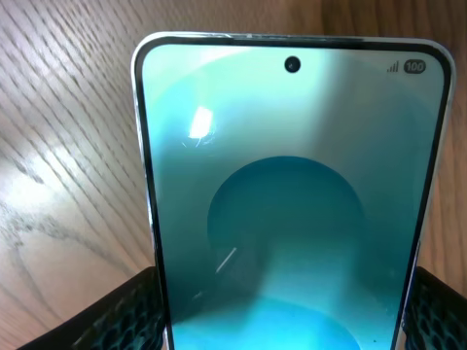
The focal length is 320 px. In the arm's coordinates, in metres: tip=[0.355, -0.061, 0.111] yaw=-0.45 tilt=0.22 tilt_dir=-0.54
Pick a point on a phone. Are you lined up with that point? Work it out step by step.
Phone: at (291, 122)
Spot straight below the gripper: (276, 287)
Offset right in the image ≈ 0.005 m
Offset up in the image ≈ 0.050 m
Image right, in the arm's axes = (cos(yaw), sin(yaw)) = (cos(-0.45), sin(-0.45)) = (0.900, -0.435)
Image up, in the arm's axes = (-sin(yaw), cos(yaw)) = (0.435, 0.900)
Move = offset right · image right + offset up · image up = 0.005 · (0.900, -0.435) + 0.050 · (0.435, 0.900) = (0.026, 0.043) m
Goal = tip + move = (0.355, -0.061) + (0.026, 0.043) = (0.381, -0.018) m
Distance to move = √(0.026² + 0.043²) = 0.050 m
Lined up (within 0.02 m)? 0.050 ≥ 0.02, so no
